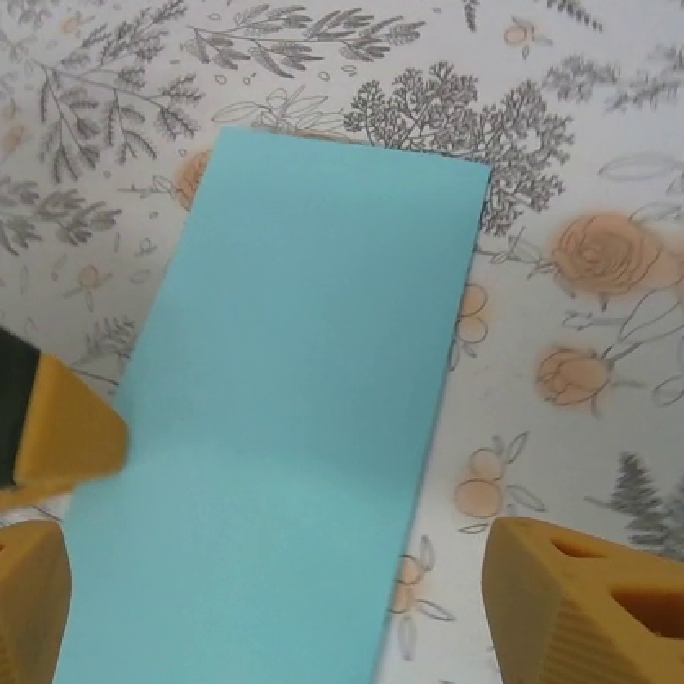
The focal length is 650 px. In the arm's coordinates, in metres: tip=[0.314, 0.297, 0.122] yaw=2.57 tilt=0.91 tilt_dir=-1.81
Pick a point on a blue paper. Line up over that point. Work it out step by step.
Blue paper: at (235, 555)
Going straight down, the gripper lands at: (418, 564)
Error right in the image ≈ -0.058 m
Error up in the image ≈ 0.004 m
Image right, in the arm's axes = (cos(yaw), sin(yaw)) = (cos(2.57), sin(2.57)) = (-0.841, 0.541)
Image up, in the arm's axes = (-sin(yaw), cos(yaw)) = (-0.541, -0.841)
Move = error right × image right + error up × image up = -0.058 × (-0.841, 0.541) + 0.004 × (-0.541, -0.841) = (0.047, -0.035) m
New position = tip + move = (0.314, 0.297) + (0.047, -0.035) = (0.361, 0.262) m
Distance to move = √(0.047² + (-0.035)²) = 0.059 m
Lined up before the move (within 0.02 m)? 0.059 ≥ 0.02, so no
